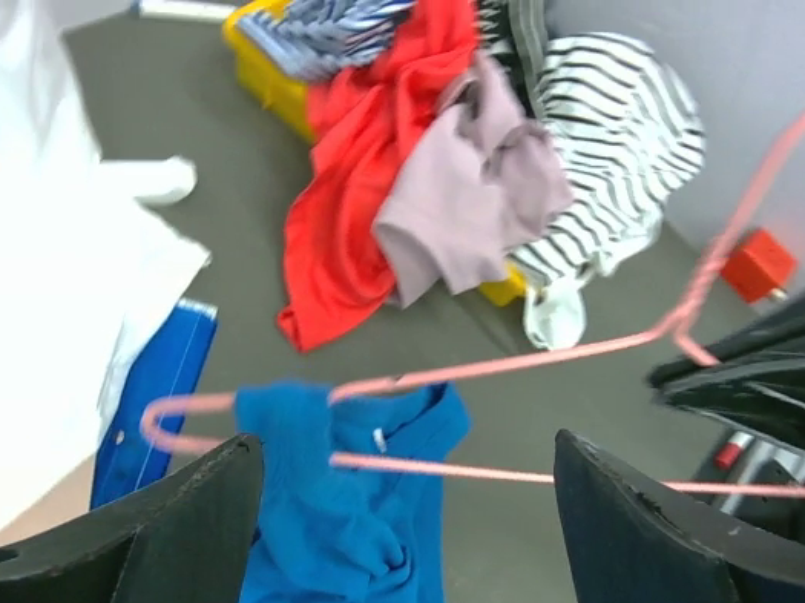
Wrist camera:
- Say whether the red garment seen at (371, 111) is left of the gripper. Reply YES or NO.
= YES
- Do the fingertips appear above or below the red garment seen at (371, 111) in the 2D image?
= below
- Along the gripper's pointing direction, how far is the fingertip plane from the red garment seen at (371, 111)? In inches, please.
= 16
